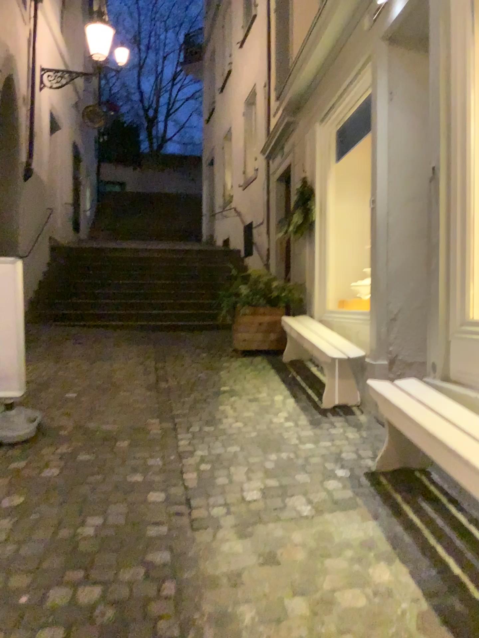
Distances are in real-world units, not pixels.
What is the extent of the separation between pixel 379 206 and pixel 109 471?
2.55 meters

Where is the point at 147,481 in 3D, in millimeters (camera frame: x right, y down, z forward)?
(-486, 901, 2822)

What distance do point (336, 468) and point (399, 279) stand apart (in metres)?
1.51

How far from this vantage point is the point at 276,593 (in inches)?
75.4

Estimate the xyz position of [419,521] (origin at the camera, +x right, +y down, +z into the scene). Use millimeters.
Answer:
(794, 919, 2328)

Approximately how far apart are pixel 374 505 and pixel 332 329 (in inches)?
94.5

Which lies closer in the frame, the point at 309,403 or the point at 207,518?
the point at 207,518

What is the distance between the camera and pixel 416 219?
3697mm

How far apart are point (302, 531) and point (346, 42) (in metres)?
3.81

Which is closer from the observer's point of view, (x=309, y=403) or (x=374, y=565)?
(x=374, y=565)

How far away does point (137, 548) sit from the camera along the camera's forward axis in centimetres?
220

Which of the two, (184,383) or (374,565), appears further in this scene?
(184,383)

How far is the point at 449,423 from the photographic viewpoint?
7.01ft

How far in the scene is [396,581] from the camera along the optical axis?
193 cm

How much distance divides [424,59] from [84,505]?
139 inches

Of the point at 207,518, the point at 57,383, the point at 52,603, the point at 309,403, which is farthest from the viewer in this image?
the point at 57,383

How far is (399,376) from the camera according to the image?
373 centimetres

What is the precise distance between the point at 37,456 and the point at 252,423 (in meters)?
1.40

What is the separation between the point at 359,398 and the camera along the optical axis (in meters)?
3.95

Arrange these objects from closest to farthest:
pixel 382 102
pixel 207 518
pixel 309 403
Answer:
pixel 207 518
pixel 382 102
pixel 309 403

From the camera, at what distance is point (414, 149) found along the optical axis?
3748 mm

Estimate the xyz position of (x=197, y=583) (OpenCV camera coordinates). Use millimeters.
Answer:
(-155, 1019, 1989)

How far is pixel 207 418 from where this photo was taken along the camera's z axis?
12.5 ft
